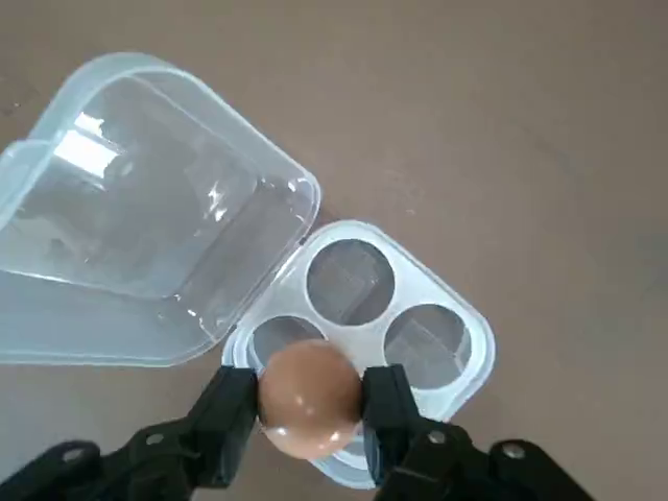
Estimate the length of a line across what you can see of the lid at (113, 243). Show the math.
Actual size ~ 10.2 cm
Opposite edges: (14, 361), (230, 106)
Size in pixels = sqrt((230 - 14)**2 + (361 - 106)**2) = 334 px
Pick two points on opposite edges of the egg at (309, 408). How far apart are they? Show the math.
Actual size ~ 3.7 cm
Opposite edges: (309, 340), (309, 458)
Size in pixels = 458 - 340 = 118 px
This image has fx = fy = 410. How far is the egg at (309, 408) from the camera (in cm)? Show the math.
Distance from the camera = focal length * actual size / size in pixels = 410 * 3.7 / 118 = 12.9 cm
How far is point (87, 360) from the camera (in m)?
0.140
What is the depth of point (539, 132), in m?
0.205
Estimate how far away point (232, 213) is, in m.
0.180
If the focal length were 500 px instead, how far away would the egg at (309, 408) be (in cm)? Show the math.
Distance from the camera = focal length * actual size / size in pixels = 500 * 3.7 / 118 = 15.7 cm
